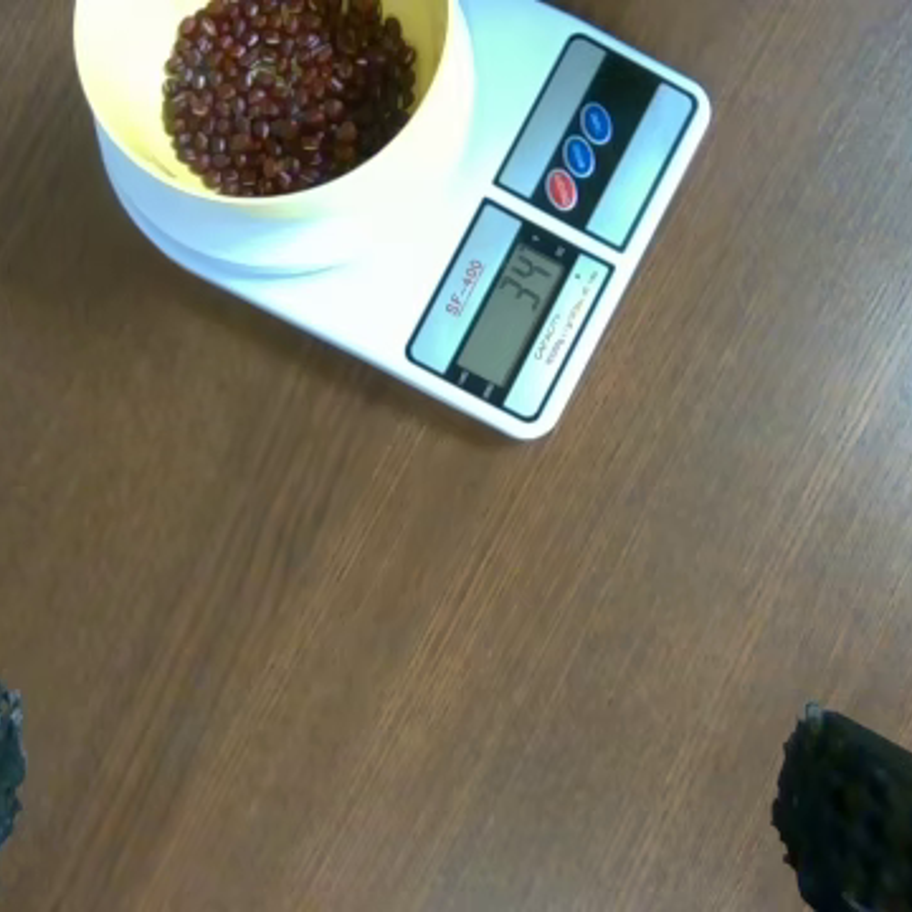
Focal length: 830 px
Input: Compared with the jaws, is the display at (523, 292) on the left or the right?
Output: Pretty sure it's right.
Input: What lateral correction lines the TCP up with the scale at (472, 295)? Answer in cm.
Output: 2.2 cm to the right or so.
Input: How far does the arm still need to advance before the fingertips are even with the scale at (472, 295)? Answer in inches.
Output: 9.1 in or so.
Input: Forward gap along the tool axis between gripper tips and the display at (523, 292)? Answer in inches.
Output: 9.1 in along the approach axis.
